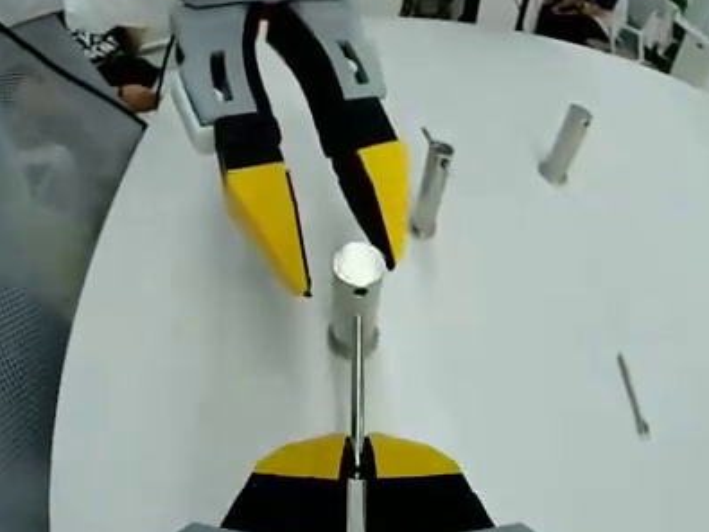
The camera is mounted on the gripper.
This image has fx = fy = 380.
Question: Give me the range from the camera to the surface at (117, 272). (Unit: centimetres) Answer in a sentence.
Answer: In camera coordinates, the surface at (117, 272) has a depth of 20.8 centimetres.

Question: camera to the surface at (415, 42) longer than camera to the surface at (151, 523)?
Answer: yep

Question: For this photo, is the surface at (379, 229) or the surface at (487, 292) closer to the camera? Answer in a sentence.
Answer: In the comparison between the surface at (379, 229) and the surface at (487, 292), the closer to the camera is the surface at (379, 229).

